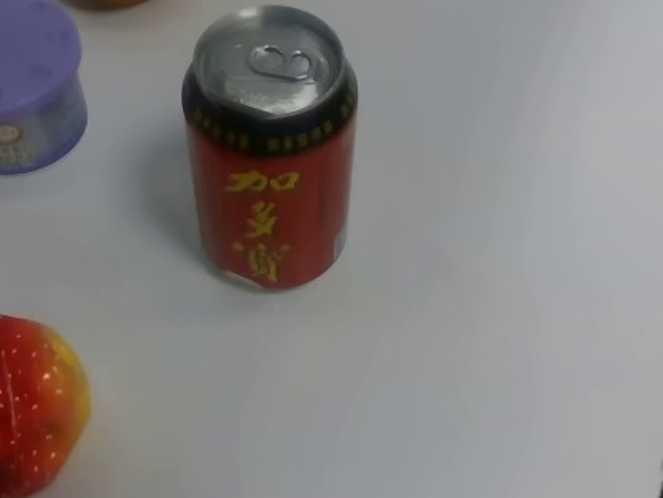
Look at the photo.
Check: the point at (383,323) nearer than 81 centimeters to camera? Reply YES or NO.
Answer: YES
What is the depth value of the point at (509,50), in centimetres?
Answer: ~51.0 centimeters
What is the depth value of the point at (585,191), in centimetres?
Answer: ~45.9 centimeters
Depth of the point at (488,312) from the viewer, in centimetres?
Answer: ~42.1 centimeters
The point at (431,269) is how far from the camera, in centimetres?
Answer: ~43.4 centimeters
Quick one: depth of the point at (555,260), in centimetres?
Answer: ~43.7 centimeters
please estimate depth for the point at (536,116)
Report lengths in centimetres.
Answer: ~48.4 centimeters
